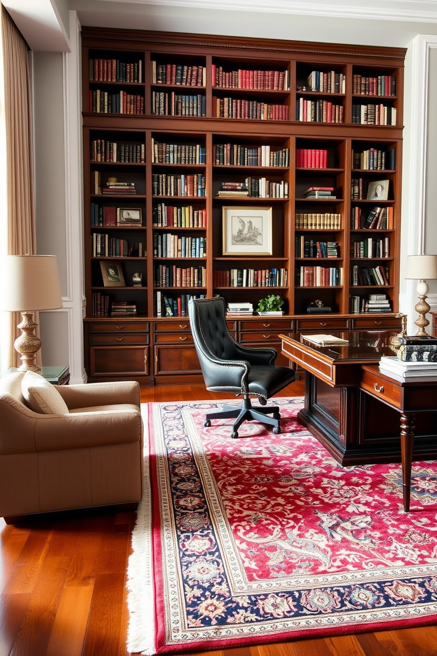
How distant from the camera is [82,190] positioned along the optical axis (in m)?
5.36

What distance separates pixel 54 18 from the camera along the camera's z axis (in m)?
4.31

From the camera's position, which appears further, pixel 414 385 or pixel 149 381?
pixel 149 381

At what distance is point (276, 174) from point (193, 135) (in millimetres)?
1049

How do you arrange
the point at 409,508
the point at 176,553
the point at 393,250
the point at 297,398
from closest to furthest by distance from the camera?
the point at 176,553, the point at 409,508, the point at 297,398, the point at 393,250

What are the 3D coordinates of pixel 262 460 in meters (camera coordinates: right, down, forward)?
(0.28, 0.84, 3.34)

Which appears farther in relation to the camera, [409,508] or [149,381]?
[149,381]

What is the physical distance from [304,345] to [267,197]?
2538mm

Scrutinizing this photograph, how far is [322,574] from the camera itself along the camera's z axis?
2059 millimetres

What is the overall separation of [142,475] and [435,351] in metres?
1.68

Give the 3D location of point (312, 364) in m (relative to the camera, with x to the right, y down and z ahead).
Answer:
(0.63, 0.24, 3.52)

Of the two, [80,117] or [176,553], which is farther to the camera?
[80,117]

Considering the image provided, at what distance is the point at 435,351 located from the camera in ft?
8.87

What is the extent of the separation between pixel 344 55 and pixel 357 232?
6.20 feet

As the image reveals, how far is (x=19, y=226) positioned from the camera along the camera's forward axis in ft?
14.3

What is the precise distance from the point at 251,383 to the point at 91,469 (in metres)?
1.53

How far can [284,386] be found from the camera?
155 inches

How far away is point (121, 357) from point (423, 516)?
3658 millimetres

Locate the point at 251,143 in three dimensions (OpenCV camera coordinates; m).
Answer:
(0.38, -2.10, 6.06)

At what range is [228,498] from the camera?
9.16 feet

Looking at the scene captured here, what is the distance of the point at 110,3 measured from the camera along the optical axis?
16.4ft

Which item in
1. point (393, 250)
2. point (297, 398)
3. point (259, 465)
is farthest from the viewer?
point (393, 250)

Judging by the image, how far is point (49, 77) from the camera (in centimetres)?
503
